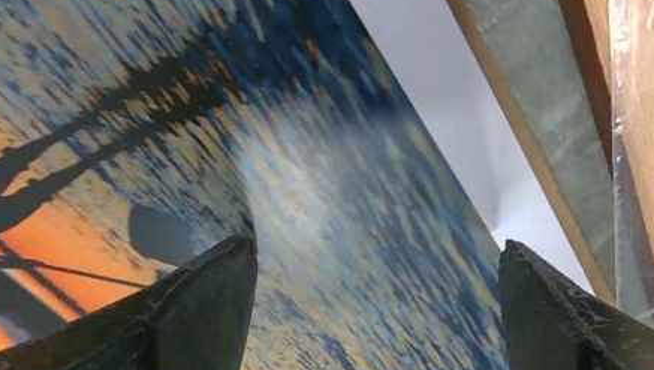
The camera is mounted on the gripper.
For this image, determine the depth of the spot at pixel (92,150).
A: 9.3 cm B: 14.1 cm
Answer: B
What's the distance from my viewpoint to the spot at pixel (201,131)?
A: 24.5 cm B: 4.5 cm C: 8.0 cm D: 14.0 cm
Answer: D
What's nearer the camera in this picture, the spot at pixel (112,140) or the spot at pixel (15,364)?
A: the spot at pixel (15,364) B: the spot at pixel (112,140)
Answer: A
